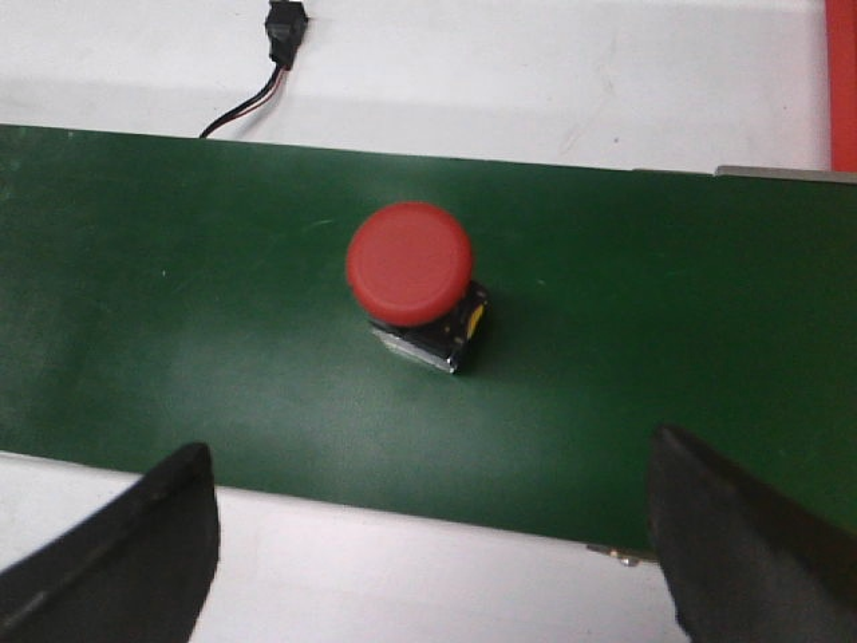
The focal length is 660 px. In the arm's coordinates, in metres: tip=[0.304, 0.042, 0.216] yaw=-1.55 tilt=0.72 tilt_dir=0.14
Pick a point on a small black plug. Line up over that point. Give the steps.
Small black plug: pixel (281, 34)
Spot straight below the gripper: (477, 521)
Error right in the picture ≈ -0.105 m
Error up in the picture ≈ 0.275 m
Picture right, in the arm's axes = (cos(yaw), sin(yaw)) = (cos(-1.55), sin(-1.55)) = (0.021, -1.000)
Picture up, in the arm's axes = (-sin(yaw), cos(yaw)) = (1.000, 0.021)
Move = error right × picture right + error up × picture up = -0.105 × (0.021, -1.000) + 0.275 × (1.000, 0.021) = (0.273, 0.111) m
New position = tip + move = (0.304, 0.042) + (0.273, 0.111) = (0.577, 0.153) m
Length of the move = √(0.273² + 0.111²) = 0.295 m
Lined up to begin with (within 0.02 m)? 0.295 ≥ 0.02, so no
